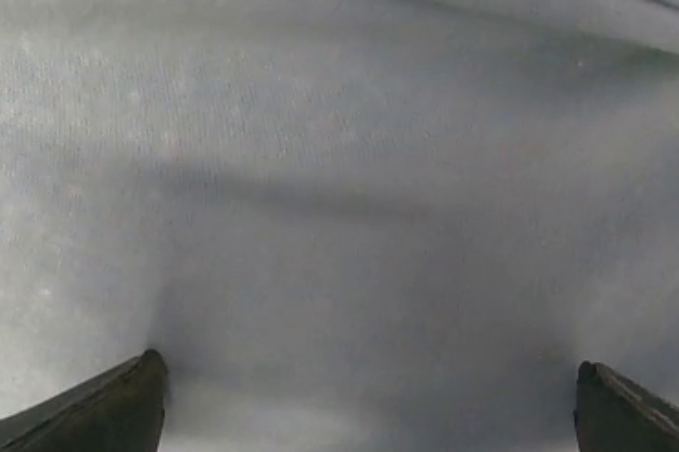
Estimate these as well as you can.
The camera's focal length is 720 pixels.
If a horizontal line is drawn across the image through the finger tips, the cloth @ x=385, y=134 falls above it.
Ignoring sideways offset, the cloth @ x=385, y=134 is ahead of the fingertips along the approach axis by 1.0 inches.
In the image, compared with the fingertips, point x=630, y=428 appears lower.
